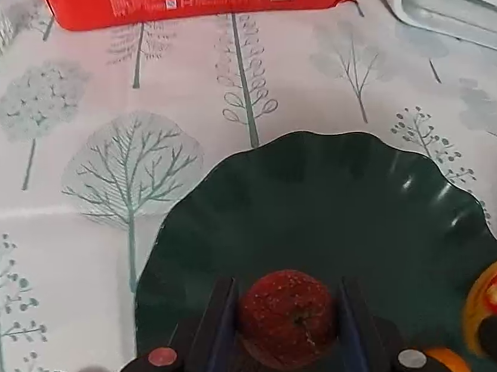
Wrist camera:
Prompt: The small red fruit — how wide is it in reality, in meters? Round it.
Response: 0.03

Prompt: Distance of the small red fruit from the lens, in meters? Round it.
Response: 0.10

